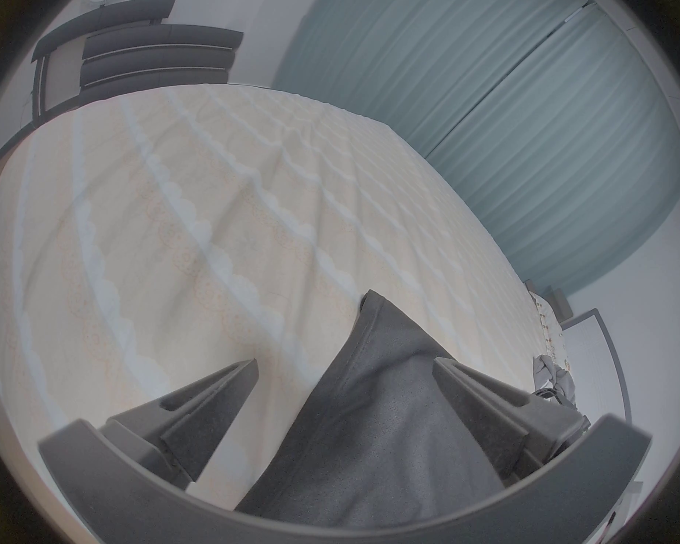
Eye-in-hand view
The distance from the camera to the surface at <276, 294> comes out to 5.2 inches.
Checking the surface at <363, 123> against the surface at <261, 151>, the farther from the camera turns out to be the surface at <363, 123>.
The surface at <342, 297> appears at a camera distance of 6.4 inches.
